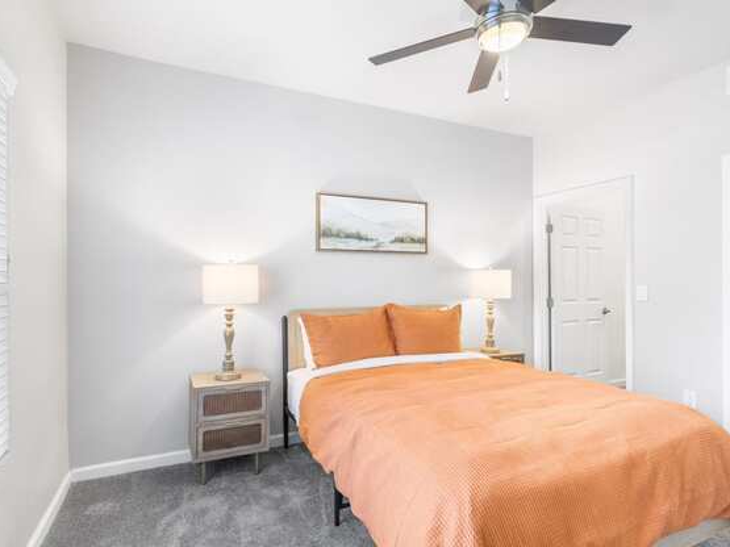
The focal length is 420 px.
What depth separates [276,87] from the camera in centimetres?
324

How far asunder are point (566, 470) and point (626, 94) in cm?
320

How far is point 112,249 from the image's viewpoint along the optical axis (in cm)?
274

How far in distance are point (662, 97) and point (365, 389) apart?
3.21 metres

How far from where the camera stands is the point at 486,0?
6.04 ft

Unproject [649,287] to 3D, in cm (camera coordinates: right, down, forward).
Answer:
(226, 11, 338)

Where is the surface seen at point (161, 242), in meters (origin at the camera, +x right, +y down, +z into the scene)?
(-1.40, -0.21, 2.87)

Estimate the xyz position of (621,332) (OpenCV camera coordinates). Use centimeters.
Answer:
(283, 65, 468)

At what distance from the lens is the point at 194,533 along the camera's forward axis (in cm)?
208

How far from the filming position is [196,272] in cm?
296

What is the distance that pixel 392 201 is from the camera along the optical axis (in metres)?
3.66

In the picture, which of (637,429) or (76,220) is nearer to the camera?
(637,429)

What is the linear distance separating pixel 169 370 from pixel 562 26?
9.93ft

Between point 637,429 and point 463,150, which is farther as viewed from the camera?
point 463,150

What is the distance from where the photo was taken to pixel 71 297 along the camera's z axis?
2633 mm

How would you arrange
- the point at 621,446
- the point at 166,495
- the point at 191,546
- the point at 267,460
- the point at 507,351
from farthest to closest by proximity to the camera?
the point at 507,351 > the point at 267,460 > the point at 166,495 > the point at 191,546 > the point at 621,446

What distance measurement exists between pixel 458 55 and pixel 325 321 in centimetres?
200

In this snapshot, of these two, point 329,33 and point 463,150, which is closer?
point 329,33

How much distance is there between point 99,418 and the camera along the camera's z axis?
2689mm

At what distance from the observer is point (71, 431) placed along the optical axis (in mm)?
2622

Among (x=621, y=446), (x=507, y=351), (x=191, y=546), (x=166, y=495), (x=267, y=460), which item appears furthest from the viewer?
(x=507, y=351)

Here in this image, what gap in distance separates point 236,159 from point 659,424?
2.95 meters

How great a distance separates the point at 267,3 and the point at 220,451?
2.63 m
